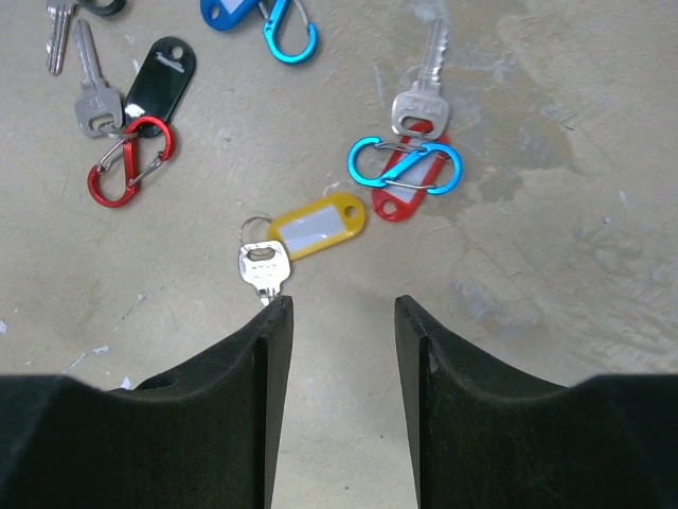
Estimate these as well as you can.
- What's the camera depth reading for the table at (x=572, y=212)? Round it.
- 19 cm
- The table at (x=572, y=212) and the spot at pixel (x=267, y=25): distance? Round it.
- 16 cm
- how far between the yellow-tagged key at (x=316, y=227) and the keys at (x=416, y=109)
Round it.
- 7 cm
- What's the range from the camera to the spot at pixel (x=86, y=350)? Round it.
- 21 cm
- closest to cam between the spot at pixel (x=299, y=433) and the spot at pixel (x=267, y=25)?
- the spot at pixel (x=267, y=25)
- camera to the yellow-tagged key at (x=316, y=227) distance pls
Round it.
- 20 cm
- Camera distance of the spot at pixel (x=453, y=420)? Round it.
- 7 cm
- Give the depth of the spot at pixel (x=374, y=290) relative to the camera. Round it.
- 20 cm
